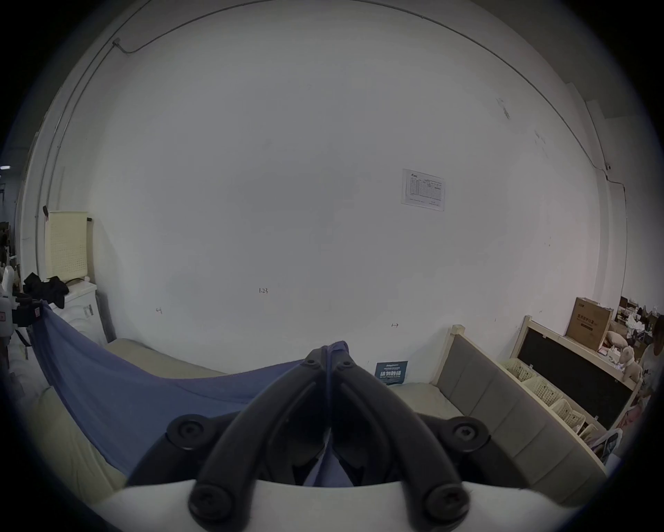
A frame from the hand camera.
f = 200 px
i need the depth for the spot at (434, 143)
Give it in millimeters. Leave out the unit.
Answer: 742
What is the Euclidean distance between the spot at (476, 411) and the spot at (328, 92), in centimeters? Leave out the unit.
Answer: 151.4
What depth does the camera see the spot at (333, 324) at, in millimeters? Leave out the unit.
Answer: 842
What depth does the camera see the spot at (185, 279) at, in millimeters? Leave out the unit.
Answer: 768
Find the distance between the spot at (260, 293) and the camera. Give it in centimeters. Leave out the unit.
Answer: 80.0
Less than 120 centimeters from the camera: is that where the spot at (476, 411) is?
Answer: Yes.
